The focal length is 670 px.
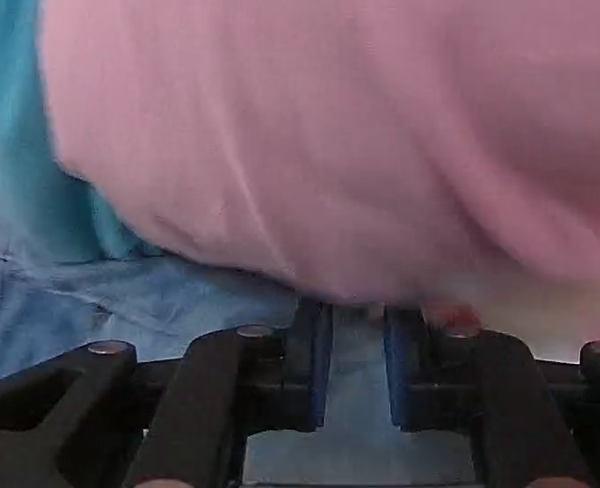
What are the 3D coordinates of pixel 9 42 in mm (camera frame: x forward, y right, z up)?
(152, -73, 47)

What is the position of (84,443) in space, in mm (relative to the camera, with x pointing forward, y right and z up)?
(72, -24, -23)

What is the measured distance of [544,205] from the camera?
10.2cm

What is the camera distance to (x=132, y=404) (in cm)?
8.7

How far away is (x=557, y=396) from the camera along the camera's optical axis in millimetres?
83

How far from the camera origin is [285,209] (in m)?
0.119

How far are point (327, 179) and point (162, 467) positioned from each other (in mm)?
58

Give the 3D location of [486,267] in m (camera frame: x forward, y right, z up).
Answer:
(0.112, 0.031, -0.004)

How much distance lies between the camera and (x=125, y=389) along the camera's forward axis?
3.41 inches

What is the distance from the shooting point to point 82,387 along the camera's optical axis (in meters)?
0.081

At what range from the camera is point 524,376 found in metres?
0.084

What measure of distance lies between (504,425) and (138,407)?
1.85 inches

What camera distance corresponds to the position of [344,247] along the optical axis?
0.381 ft

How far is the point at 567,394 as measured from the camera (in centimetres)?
8.3

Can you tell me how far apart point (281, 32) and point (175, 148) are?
0.037 metres
